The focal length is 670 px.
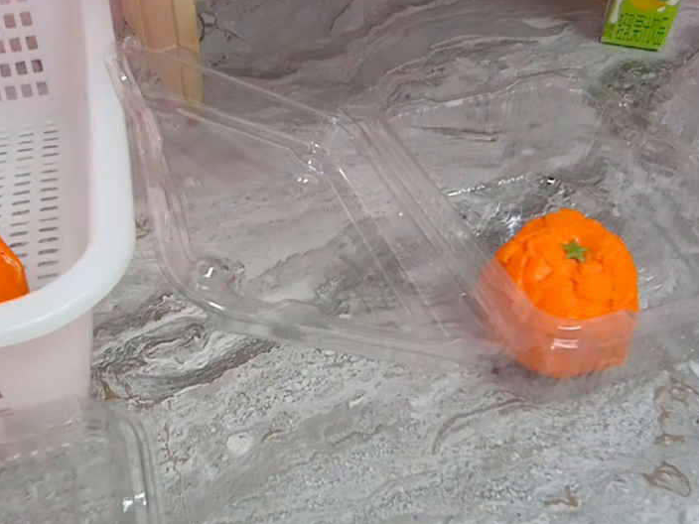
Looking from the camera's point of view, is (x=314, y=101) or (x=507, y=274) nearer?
(x=507, y=274)

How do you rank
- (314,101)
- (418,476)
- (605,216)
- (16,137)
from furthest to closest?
(314,101) → (16,137) → (605,216) → (418,476)

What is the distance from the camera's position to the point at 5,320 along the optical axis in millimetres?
168

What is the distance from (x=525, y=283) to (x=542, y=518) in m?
0.084

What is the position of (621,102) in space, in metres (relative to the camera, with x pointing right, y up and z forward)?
(0.182, 0.100, 0.488)

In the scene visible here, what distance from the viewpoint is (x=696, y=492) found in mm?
264

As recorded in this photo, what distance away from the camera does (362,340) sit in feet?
1.030

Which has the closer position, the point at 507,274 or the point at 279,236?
the point at 507,274

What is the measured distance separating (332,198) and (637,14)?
0.963ft

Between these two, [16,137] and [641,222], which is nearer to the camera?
[641,222]

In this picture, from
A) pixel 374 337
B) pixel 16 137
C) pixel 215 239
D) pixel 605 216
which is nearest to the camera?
pixel 374 337

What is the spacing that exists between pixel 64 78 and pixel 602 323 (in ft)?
1.202

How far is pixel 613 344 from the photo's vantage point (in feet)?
0.905

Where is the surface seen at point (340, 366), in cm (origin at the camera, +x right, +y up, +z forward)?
(-0.6, -4.5, 30.2)

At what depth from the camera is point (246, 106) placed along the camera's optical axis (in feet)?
1.556

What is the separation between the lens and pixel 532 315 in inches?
10.55

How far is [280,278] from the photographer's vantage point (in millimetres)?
344

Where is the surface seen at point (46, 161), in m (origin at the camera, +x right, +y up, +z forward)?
(-0.192, 0.059, 0.407)

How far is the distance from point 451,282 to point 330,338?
0.238ft

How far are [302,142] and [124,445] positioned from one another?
0.777 ft

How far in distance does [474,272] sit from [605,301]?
0.290 ft

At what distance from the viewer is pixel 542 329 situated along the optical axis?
265 mm

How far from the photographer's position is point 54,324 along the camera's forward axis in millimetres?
172
